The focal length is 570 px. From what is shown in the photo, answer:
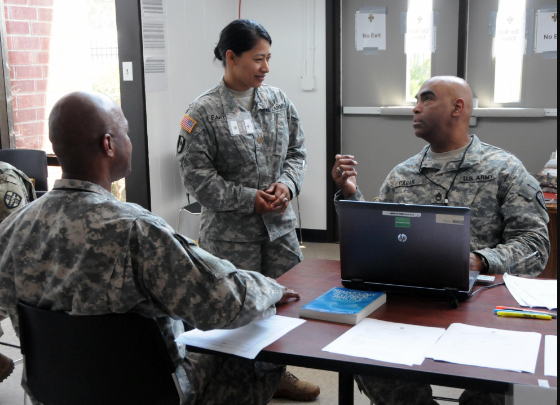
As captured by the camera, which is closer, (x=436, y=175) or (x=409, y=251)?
(x=409, y=251)

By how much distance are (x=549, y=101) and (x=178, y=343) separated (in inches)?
144

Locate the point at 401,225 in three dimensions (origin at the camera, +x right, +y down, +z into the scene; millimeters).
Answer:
(341, 66, 1593)

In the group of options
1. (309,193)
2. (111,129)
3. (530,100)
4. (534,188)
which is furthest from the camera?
(309,193)

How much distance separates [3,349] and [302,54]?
3102mm

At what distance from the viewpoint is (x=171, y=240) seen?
127 cm

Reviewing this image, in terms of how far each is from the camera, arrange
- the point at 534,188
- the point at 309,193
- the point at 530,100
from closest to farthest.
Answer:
the point at 534,188 → the point at 530,100 → the point at 309,193

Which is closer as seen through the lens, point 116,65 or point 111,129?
point 111,129

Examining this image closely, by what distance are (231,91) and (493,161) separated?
3.81 ft

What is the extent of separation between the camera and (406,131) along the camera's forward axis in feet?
15.1

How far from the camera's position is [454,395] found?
2.46 meters

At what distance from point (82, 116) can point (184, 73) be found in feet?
9.71

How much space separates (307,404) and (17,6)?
3.65 meters

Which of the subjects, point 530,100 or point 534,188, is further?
point 530,100

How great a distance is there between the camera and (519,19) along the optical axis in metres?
4.10

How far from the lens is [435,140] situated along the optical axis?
7.20ft

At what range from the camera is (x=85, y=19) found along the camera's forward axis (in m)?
4.57

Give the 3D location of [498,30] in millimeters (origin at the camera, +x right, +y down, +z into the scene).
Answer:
(1611, -1265, 4172)

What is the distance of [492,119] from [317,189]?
1505 mm

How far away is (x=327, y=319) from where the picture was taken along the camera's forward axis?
5.02 feet

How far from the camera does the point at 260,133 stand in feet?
8.32

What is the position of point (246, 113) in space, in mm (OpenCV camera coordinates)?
(-150, -393, 2508)

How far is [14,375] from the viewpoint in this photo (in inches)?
109
